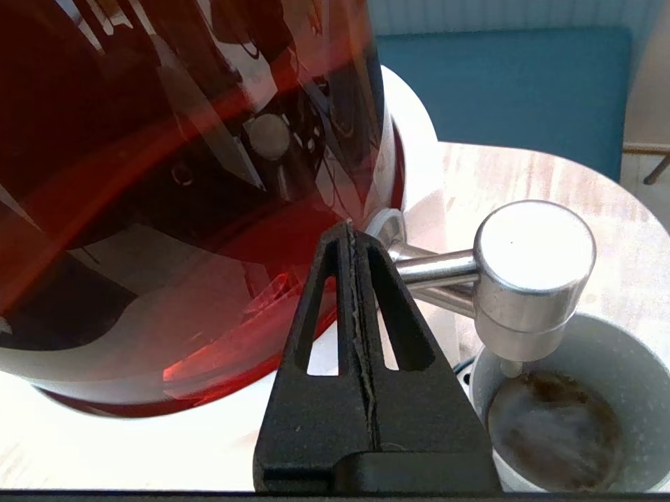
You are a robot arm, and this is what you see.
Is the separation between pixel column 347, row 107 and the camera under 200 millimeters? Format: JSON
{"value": true}
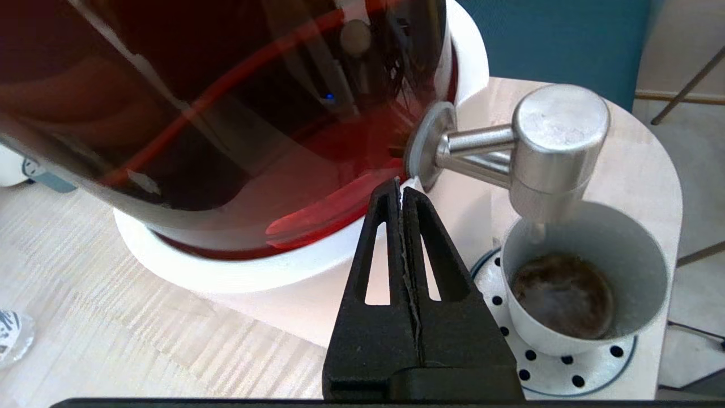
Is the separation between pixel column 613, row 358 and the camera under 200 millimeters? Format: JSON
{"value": false}
